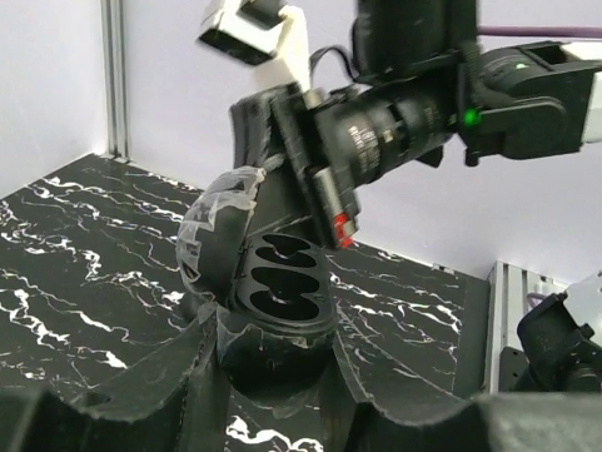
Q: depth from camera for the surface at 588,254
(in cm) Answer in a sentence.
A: It's about 76.9 cm away.
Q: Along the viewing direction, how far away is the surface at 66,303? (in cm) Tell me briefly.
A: Close to 57.5 cm.
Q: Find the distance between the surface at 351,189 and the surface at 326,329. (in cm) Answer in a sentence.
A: The distance is about 19.8 cm.
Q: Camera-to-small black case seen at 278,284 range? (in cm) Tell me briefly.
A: 11.4 cm.
